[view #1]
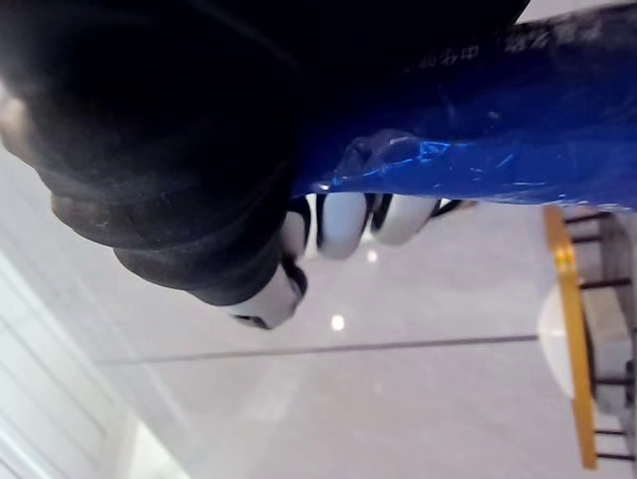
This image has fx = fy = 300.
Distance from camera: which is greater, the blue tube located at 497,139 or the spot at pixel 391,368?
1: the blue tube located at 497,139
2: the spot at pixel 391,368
2
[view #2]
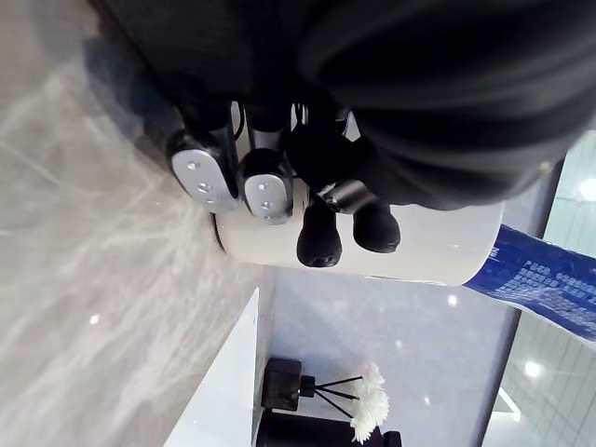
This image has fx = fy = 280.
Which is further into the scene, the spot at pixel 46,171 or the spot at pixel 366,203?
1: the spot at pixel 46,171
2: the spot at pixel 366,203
2
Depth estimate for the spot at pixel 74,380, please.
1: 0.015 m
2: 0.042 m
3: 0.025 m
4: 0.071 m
4
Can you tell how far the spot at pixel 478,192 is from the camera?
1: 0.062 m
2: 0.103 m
1
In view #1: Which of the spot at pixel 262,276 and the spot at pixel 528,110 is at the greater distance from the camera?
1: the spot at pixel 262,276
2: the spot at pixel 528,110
1
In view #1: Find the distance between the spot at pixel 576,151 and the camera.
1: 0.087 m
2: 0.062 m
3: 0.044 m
2
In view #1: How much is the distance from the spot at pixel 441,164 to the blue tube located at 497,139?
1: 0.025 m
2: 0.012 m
2
